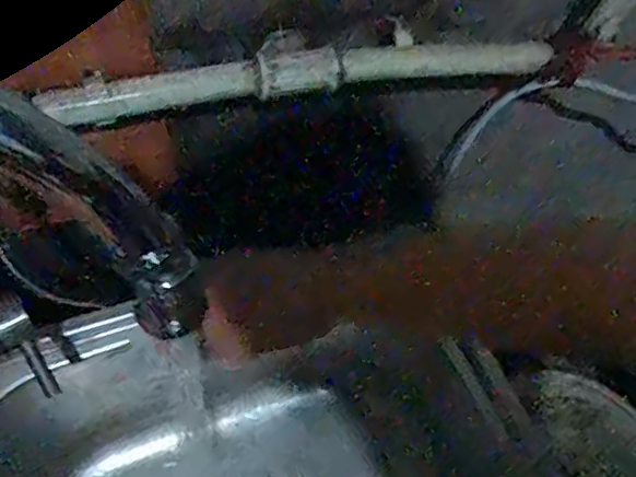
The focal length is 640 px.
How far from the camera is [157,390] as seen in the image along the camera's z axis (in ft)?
2.067

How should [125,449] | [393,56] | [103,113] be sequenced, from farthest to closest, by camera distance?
[125,449] > [393,56] > [103,113]

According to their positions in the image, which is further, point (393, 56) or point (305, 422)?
point (305, 422)

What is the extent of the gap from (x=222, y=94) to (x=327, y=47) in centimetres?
8.4

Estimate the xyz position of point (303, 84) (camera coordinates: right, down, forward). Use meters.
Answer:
(-0.011, -0.111, 0.465)

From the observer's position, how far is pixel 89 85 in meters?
0.440

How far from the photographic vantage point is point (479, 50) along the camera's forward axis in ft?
1.706

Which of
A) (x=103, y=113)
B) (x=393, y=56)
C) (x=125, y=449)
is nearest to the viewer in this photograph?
(x=103, y=113)

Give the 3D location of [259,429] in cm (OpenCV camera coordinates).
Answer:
(-5.8, 18.8, 63.6)

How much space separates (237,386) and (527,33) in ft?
1.387

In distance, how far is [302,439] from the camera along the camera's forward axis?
0.636m

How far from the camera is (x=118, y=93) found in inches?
17.36

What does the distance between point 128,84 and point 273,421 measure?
35.9 centimetres

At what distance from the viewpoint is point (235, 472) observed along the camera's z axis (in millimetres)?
617

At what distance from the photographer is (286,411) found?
645 mm

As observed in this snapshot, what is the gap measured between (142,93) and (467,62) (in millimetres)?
257

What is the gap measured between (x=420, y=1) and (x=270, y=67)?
126mm

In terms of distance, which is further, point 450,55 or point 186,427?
point 186,427

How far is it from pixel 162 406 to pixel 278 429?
115 mm

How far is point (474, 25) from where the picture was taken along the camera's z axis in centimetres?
51.0

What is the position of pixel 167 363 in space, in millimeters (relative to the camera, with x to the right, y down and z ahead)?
(-149, 124, 637)

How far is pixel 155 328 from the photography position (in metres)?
0.639
